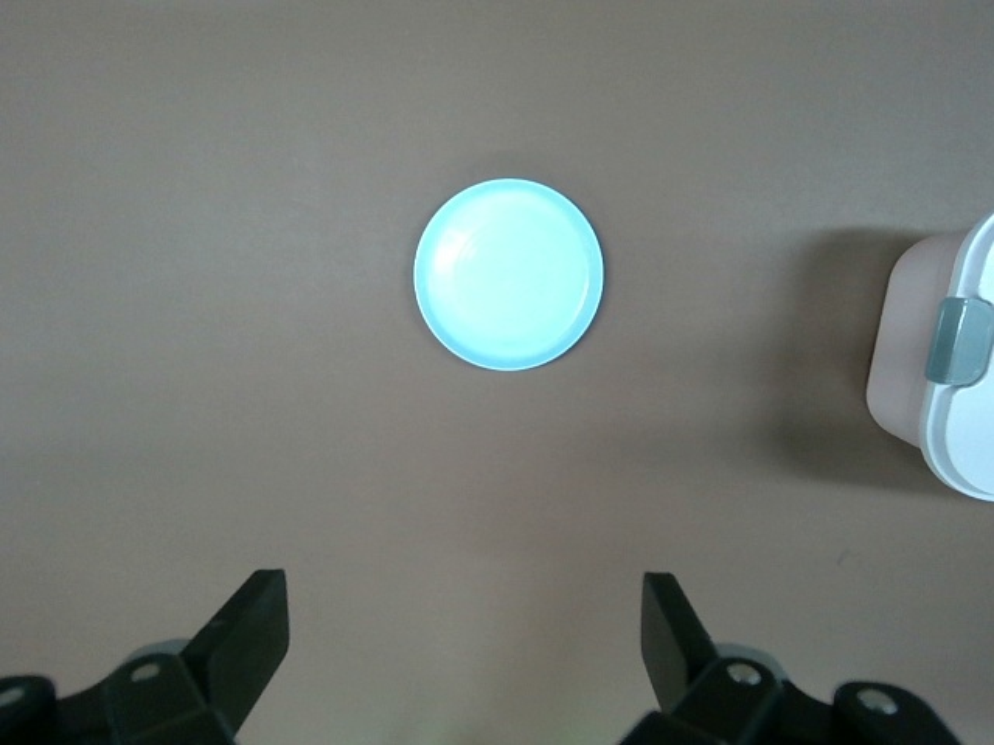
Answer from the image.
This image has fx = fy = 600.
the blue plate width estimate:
185 mm
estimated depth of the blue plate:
599 mm
